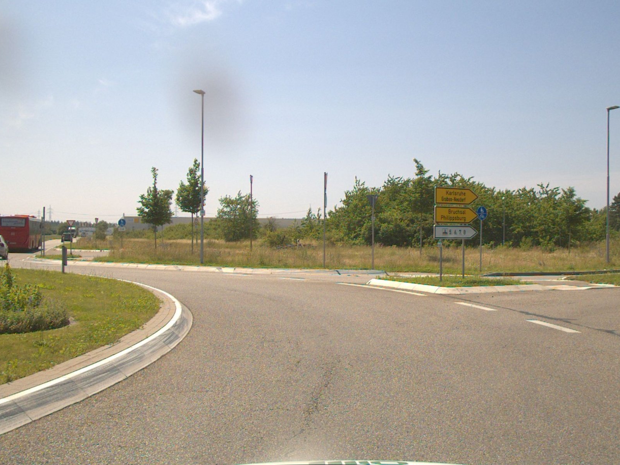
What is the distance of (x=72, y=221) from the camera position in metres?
45.9

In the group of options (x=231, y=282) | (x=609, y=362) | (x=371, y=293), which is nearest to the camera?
(x=609, y=362)

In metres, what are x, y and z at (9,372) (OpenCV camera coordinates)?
(-2.72, 1.20, 5.73)

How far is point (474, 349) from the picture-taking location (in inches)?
337

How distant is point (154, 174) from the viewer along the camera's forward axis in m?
43.4

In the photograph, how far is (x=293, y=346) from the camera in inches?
335

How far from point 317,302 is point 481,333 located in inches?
192

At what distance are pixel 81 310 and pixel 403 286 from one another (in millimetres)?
10382

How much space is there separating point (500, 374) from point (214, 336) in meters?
4.15

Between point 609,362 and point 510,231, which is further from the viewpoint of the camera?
point 510,231

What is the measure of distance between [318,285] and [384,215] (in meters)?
48.3

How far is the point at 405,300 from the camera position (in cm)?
1469

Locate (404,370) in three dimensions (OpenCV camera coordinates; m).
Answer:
(1.07, 1.49, 7.06)

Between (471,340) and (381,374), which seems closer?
(381,374)

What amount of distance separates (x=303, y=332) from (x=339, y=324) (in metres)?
1.18

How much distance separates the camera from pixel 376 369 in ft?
23.6

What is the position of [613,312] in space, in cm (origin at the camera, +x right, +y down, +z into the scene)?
(642, 162, 1307)

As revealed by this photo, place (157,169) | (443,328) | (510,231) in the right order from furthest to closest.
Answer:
(510,231), (157,169), (443,328)

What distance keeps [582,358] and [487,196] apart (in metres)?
64.5

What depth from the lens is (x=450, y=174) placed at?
7784cm

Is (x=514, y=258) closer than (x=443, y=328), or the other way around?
(x=443, y=328)

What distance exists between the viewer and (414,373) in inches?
272

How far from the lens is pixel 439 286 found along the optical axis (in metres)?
16.9
